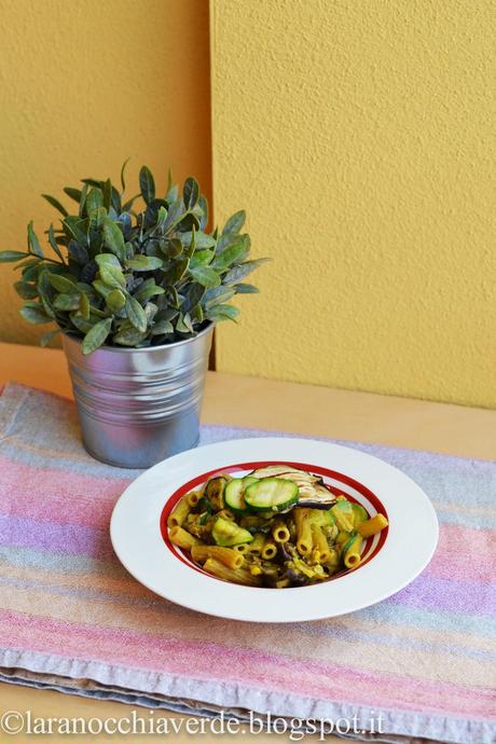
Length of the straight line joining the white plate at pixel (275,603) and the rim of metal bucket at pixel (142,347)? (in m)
about 0.29 meters
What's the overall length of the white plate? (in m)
about 0.27 meters
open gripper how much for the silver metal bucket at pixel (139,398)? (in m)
about 0.12 meters
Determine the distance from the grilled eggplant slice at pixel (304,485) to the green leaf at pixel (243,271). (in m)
about 0.23 meters
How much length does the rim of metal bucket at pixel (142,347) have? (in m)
about 0.13 meters
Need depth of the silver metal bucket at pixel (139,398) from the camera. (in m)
about 1.38 meters
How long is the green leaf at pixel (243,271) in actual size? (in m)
about 0.05 meters
